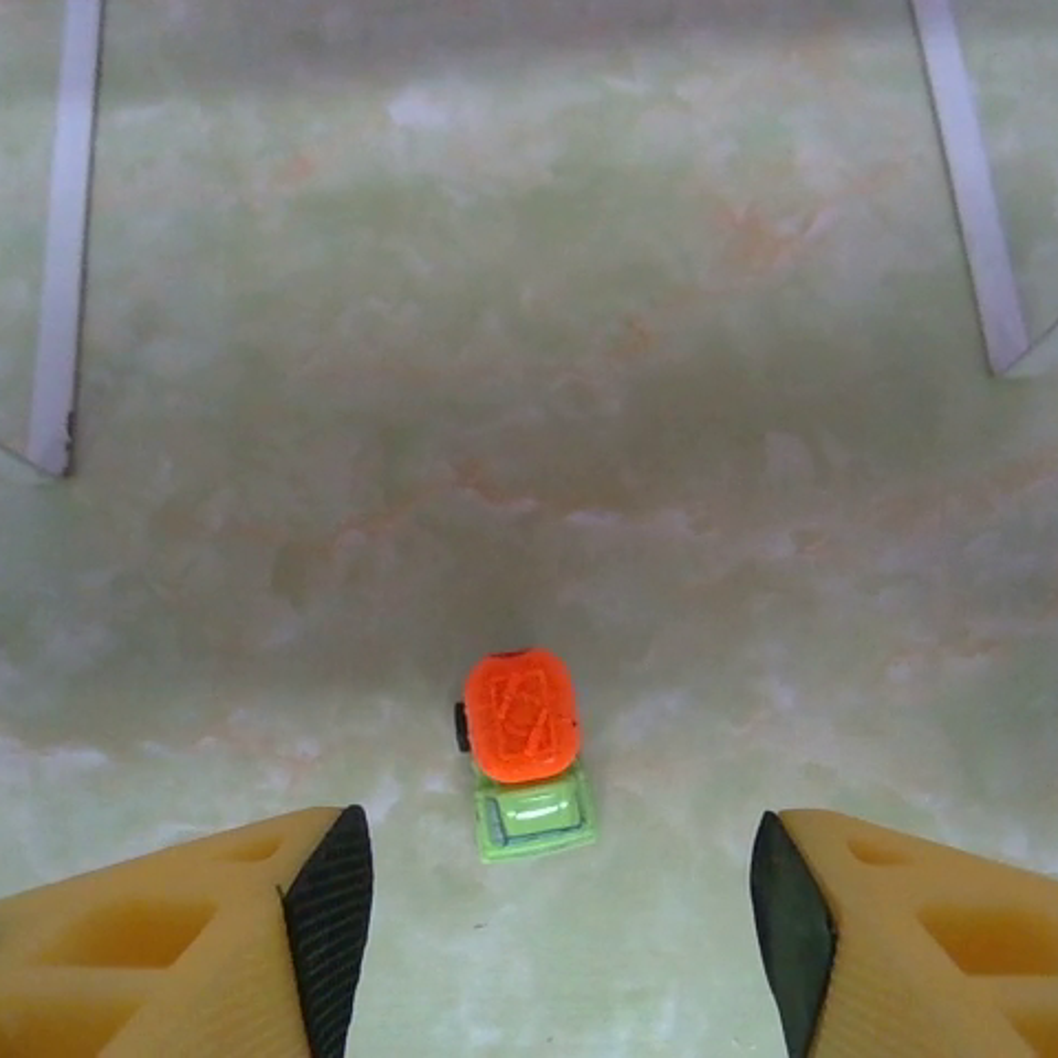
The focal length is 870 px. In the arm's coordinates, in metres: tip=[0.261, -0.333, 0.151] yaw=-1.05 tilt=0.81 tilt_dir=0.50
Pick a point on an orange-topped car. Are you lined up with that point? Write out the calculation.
Orange-topped car: at (516, 717)
Going straight down, the gripper lands at: (555, 796)
Offset right in the picture ~ -0.009 m
Offset up in the picture ~ 0.017 m
Picture right, in the arm's axes = (cos(yaw), sin(yaw)) = (cos(-1.05), sin(-1.05)) = (0.498, -0.867)
Picture up, in the arm's axes = (-sin(yaw), cos(yaw)) = (0.867, 0.498)
Move = offset right * picture right + offset up * picture up = -0.009 * (0.498, -0.867) + 0.017 * (0.867, 0.498) = (0.010, 0.016) m
New position = tip + move = (0.261, -0.333) + (0.010, 0.016) = (0.271, -0.317) m
Distance to move = sqrt(0.010**2 + 0.016**2) = 0.019 m
Lined up (within 0.02 m)? 0.019 < 0.02, so yes
